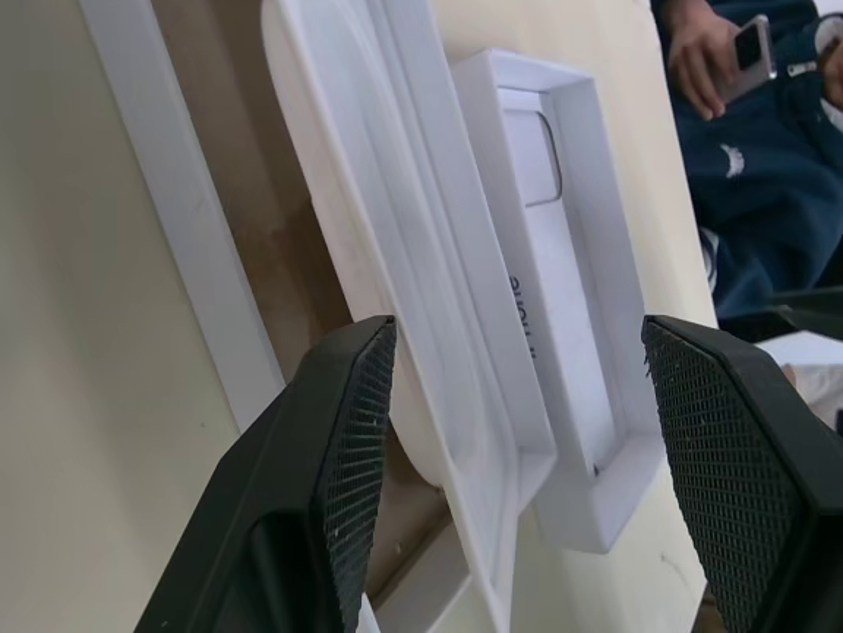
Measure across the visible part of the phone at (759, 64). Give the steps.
Actual span ≈ 4.9 cm
Opposite edges: (738, 56), (776, 71)
Span in the image = √((776 − 738)² + (71 − 56)²) = 41 px
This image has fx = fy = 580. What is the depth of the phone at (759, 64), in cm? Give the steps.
Depth = focal length × actual span / span in the image = 580 × 4.9 / 41 = 69.3 cm
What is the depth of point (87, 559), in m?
0.100
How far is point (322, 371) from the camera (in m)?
0.082
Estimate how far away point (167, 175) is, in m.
0.120
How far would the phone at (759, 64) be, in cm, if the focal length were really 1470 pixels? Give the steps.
Depth = focal length × actual span / span in the image = 1470 × 4.9 / 41 = 175.7 cm
